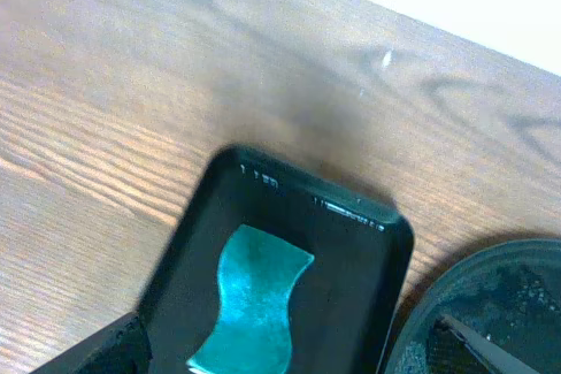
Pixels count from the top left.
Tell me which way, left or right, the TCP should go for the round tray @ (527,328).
Right.

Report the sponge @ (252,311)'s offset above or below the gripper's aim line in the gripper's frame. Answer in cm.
You'd move 13.1cm down.

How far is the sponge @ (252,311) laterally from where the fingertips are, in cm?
That's 2.8cm to the left.

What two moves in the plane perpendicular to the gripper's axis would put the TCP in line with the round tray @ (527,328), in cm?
Shift 22.4cm to the right and 18.8cm down.

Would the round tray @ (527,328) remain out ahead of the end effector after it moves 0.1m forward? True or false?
true

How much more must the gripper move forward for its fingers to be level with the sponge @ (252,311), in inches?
6.0in forward.

